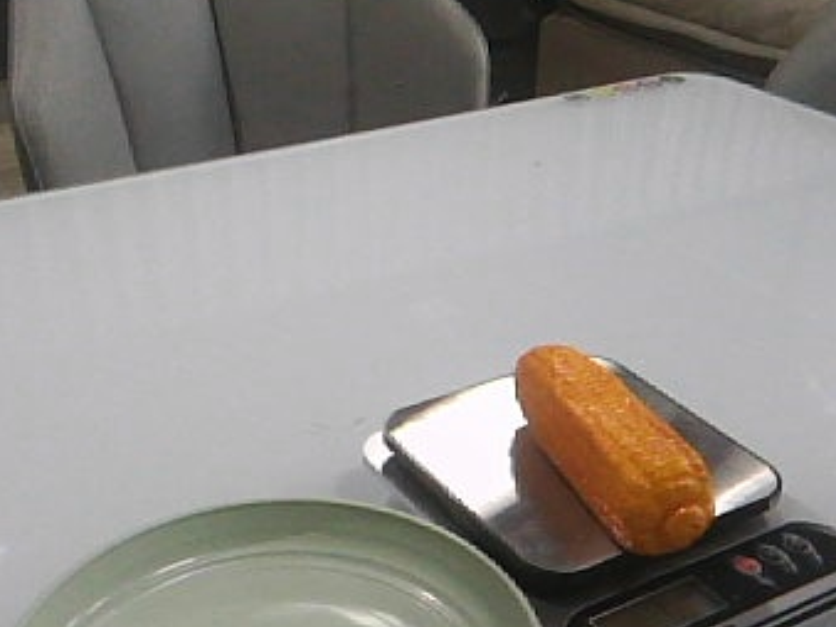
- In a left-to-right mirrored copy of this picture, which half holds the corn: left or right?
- left
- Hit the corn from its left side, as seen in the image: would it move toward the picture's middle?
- no
